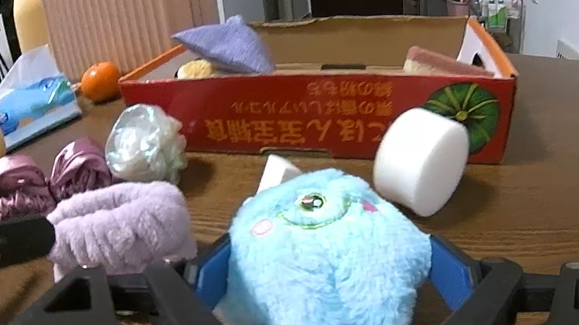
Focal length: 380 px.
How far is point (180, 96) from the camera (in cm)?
28.9
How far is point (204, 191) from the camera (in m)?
0.270
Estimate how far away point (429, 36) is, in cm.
44.5
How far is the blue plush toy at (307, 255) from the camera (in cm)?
13.4
